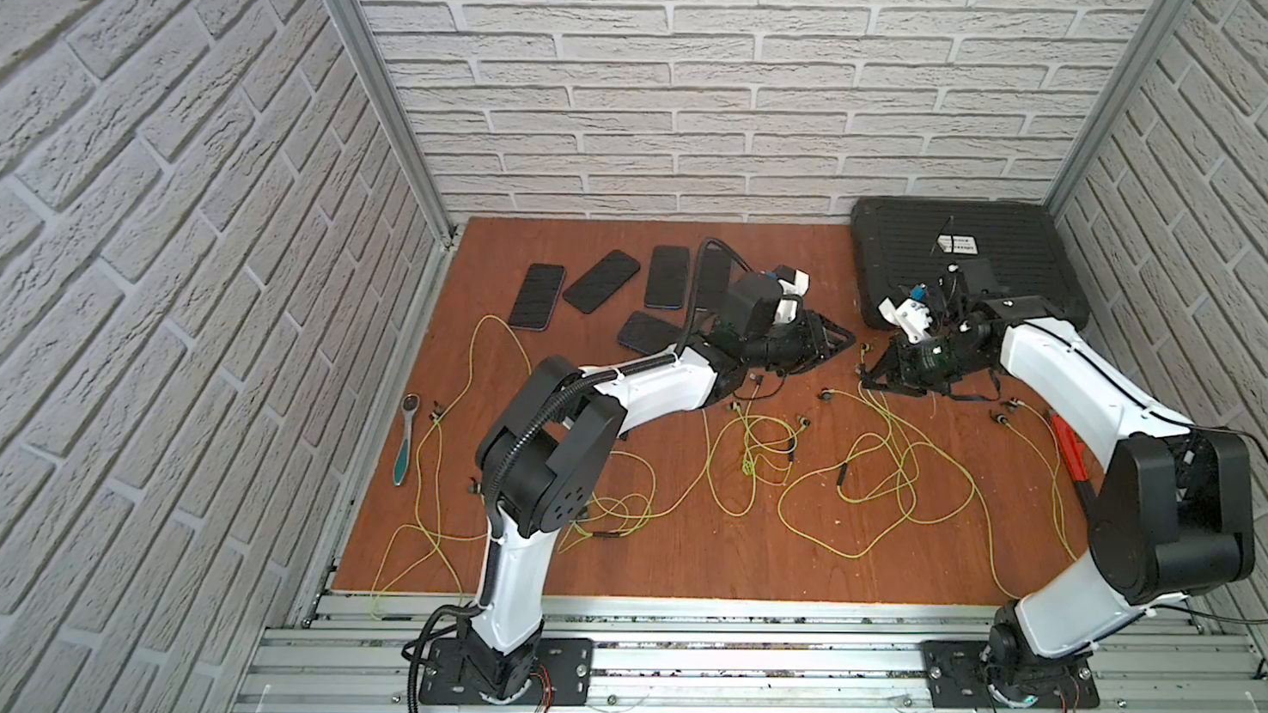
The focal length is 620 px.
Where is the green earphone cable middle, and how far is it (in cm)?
(752, 447), 93.0 cm
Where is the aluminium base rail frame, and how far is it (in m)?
(695, 697), 0.748 m
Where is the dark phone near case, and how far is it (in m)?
(713, 266), 1.186 m
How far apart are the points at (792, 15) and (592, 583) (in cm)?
85.8
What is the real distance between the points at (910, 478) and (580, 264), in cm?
68.6
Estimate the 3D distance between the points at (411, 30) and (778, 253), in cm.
72.0
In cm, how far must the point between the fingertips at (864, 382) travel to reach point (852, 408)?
12.6
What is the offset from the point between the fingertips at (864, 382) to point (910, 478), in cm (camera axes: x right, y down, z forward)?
7.6, 14.6, 3.8
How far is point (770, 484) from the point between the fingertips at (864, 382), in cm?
20.1
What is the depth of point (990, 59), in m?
0.992
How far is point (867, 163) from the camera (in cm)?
116.0
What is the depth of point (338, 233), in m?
0.919
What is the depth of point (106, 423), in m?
0.565
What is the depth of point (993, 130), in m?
1.099
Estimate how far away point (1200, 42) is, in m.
0.862
